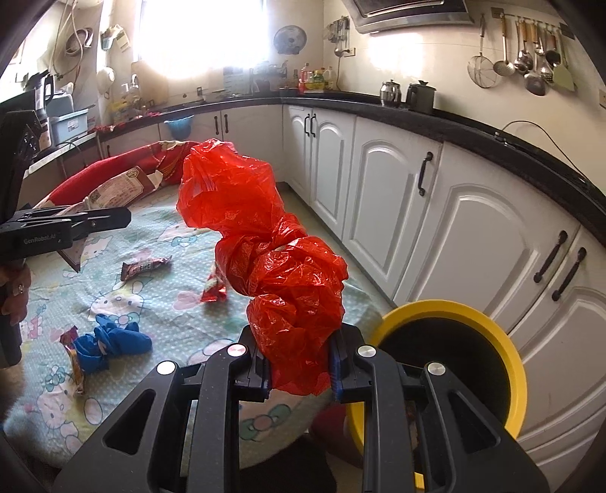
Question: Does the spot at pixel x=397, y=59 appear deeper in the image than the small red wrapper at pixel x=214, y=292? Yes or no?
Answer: yes

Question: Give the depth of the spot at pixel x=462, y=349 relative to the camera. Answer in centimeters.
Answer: Roughly 28.6 centimeters.

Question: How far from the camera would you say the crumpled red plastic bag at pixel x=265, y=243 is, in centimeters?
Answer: I'd estimate 10.9 centimeters.

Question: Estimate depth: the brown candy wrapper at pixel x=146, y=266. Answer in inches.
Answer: Looks like 10.4 inches.

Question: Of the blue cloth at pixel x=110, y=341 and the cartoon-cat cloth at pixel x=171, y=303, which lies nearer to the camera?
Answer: I'd say the blue cloth.

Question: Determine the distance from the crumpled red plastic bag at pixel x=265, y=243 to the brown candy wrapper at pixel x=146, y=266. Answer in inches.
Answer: ~9.8 inches

